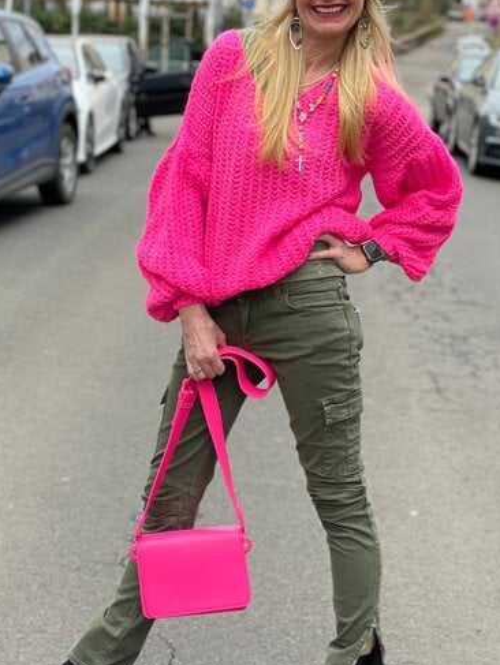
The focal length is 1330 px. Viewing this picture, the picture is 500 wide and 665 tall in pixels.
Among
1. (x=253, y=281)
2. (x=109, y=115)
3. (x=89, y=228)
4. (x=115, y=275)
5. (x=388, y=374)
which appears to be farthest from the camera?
(x=109, y=115)

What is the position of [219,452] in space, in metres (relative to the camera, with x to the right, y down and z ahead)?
(-0.07, 0.27, 2.98)

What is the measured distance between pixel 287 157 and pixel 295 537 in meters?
1.87

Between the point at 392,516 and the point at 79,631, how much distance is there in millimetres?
1394

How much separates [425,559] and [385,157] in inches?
67.5

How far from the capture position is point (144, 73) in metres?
19.3

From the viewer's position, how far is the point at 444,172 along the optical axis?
3042 mm

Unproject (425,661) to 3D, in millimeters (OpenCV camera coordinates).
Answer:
(463, 867, 3560)

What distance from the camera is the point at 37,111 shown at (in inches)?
445

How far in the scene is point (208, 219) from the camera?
2.94 meters

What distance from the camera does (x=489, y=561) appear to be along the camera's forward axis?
4272 mm

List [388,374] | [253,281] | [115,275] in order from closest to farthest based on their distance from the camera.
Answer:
[253,281], [388,374], [115,275]

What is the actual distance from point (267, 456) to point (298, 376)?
7.79ft

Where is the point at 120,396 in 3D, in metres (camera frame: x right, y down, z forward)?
(-0.58, 0.29, 6.03)

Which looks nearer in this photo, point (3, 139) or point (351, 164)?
point (351, 164)

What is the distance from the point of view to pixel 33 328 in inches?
290

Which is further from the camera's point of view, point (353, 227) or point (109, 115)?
point (109, 115)

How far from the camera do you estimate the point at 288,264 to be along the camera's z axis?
2864mm

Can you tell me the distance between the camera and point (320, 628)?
373 cm

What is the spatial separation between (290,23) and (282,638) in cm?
169

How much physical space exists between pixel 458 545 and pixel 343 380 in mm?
1656

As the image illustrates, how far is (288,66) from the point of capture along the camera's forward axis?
288cm

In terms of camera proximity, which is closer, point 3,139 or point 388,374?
point 388,374
